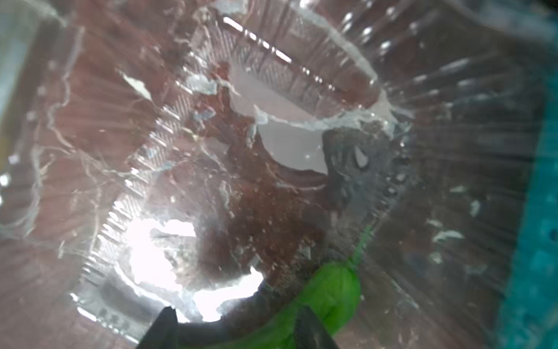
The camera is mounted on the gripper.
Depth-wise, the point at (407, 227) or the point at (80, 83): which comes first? the point at (80, 83)
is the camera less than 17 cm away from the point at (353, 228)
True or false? true
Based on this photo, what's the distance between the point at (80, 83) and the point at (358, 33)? approximately 11.6 cm
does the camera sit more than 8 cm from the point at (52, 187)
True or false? true
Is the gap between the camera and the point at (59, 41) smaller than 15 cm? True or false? true
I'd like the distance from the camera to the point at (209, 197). approximately 11.2 cm
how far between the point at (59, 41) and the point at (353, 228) approximately 14.5 cm
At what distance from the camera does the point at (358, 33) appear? approximately 11.0 cm
